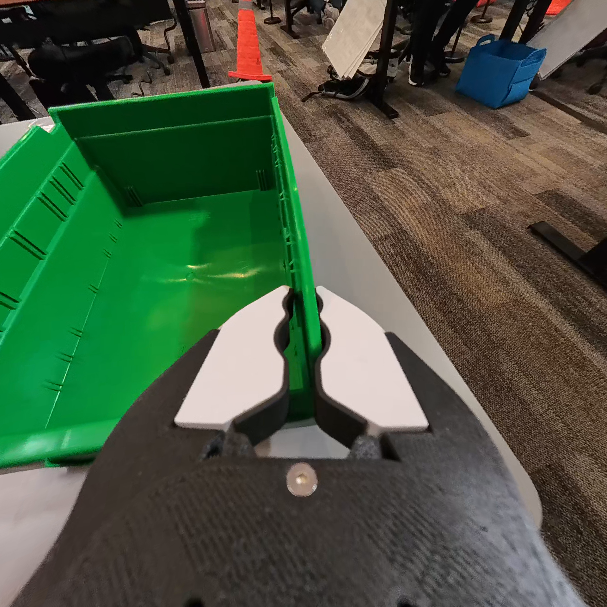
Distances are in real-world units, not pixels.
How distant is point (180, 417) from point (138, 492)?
0.055 ft

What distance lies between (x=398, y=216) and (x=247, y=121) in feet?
4.038

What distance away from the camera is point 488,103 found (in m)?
1.912

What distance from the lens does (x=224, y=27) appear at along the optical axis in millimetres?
3582

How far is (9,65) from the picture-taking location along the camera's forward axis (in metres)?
3.073

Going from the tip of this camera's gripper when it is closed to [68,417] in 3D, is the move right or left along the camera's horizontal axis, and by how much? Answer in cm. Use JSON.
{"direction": "left", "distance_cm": 17.1}

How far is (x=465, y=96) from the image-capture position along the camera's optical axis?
2.030m

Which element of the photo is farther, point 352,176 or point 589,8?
point 589,8

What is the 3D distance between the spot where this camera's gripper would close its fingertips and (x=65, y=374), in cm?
20.5

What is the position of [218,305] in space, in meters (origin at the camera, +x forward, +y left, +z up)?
(0.229, 0.076, -0.002)

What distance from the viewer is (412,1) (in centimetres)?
169.5

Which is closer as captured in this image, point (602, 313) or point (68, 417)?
point (68, 417)

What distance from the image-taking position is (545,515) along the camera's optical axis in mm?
674

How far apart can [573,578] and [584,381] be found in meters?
0.545

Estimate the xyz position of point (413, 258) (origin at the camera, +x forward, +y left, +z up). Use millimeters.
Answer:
(1169, -503, 208)

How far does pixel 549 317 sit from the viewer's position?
0.974 meters

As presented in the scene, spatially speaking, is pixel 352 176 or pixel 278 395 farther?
pixel 352 176

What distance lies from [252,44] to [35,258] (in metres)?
2.978

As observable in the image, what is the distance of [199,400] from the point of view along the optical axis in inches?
2.74

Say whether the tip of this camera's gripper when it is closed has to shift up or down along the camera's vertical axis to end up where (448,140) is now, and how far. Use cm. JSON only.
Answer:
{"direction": "up", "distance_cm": 108.1}

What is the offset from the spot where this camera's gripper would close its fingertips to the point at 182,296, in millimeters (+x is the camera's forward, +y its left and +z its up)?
(91, 112, 0)

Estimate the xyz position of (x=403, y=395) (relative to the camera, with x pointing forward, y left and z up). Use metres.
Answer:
(0.073, -0.029, -0.026)

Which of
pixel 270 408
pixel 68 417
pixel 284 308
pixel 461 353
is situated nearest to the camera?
pixel 270 408

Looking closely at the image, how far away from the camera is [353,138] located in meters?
1.782

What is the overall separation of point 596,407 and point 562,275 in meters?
0.549

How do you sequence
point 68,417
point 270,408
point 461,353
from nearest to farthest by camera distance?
point 270,408 < point 68,417 < point 461,353

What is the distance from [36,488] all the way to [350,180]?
1.662m
